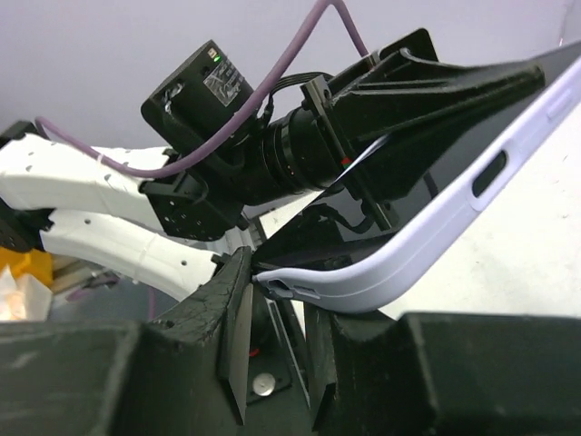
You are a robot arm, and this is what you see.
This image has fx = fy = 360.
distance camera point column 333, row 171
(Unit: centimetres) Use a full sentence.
From where the picture was taken, point column 333, row 171 is about 20.4 centimetres away.

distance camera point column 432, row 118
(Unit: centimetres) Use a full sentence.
From where the picture was taken, point column 432, row 118 is about 14.4 centimetres away.

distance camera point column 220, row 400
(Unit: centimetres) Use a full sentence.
From where the picture was taken, point column 220, row 400 is about 6.8 centimetres away.

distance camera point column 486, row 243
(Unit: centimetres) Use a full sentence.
From where the picture was taken, point column 486, row 243 is about 50.9 centimetres away.

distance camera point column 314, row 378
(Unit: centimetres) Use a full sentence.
From where the picture was taken, point column 314, row 378 is about 10.8 centimetres away.

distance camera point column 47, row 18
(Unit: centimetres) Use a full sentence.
From where the picture was taken, point column 47, row 18 is about 46.0 centimetres away.

